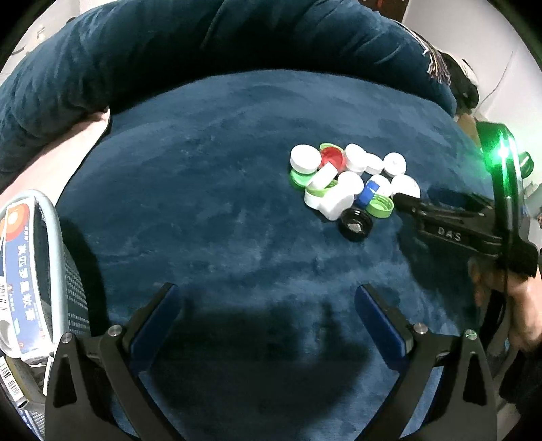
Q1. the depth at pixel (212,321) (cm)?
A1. Approximately 13.8 cm

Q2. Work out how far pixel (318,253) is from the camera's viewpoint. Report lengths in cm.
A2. Approximately 16.8 cm

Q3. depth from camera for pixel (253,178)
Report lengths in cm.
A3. Approximately 20.6 cm

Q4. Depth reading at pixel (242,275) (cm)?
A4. Approximately 15.7 cm

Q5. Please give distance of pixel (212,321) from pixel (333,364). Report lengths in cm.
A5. Approximately 9.7 cm

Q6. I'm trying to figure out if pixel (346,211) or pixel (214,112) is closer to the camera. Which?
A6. Pixel (346,211)

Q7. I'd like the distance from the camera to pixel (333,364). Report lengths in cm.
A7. Approximately 12.7 cm

